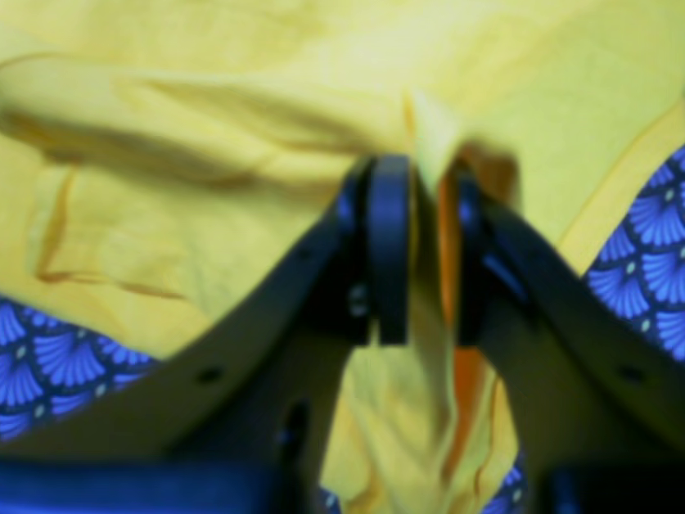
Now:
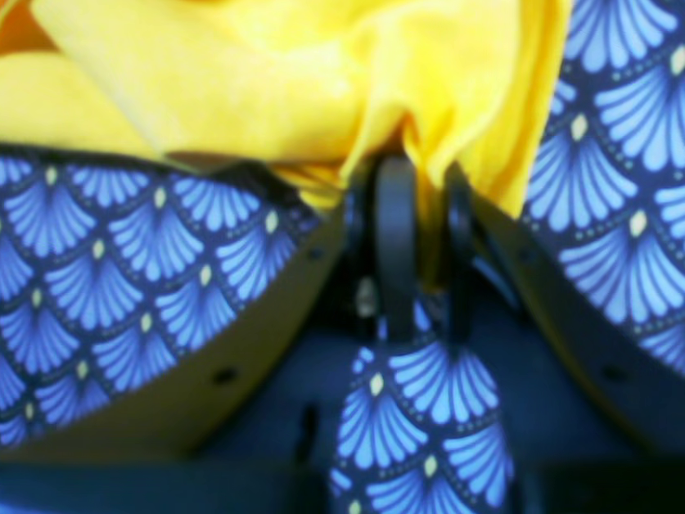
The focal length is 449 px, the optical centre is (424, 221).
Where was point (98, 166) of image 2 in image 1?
hidden
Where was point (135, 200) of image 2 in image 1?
hidden
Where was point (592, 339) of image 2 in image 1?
on the gripper
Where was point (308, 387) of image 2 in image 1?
on the gripper
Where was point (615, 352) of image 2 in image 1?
on the gripper
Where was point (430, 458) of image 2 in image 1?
out of view
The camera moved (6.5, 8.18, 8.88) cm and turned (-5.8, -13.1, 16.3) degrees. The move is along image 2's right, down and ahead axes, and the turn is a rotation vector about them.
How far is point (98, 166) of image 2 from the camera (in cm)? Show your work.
Match in image 1: hidden, so can't triangulate
Estimated depth ≈ 13.3 cm
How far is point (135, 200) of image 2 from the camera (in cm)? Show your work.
Match in image 1: hidden, so can't triangulate
Estimated depth ≈ 13.2 cm
